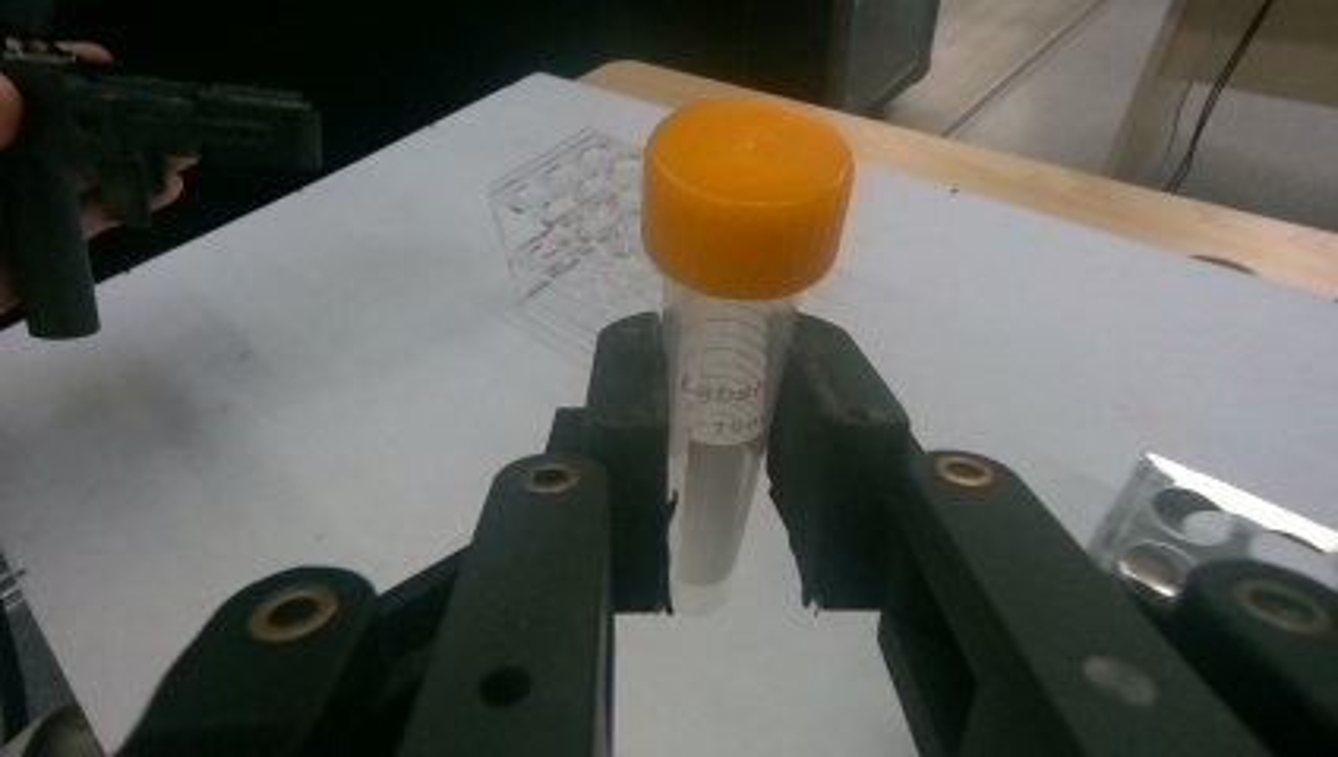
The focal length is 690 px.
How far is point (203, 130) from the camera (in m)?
0.256
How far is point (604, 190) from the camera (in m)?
0.345
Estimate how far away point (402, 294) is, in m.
0.412
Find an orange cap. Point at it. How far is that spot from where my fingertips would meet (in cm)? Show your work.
Where the fingertips would meet: pixel (722, 418), depth ≈ 11.2 cm
Orange cap: pixel (749, 165), depth ≈ 6.7 cm
Ahead = object depth - fingertip depth = 6.7 - 11.2 = -4.5 cm
Right of the fingertips ≈ -0.1 cm
Down from the fingertips ≈ -2.7 cm
Straight-line distance = √(ahead² + right² + down²) = √((-4.5)² + (-0.1)² + (-2.7)²) = 5.2 cm
